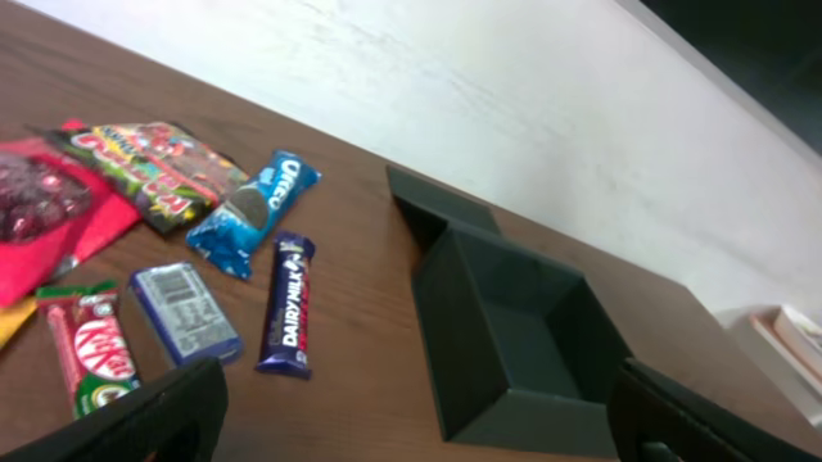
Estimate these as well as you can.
sideways move to the blue Oreo pack at <226, 238> ... 14.0 centimeters left
TCP-closest the KitKat-Milo bar at <78, 308> or the red bag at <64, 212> ... the KitKat-Milo bar
the blue Oreo pack at <226, 238> approach depth from the gripper tips ... 20.6 centimeters
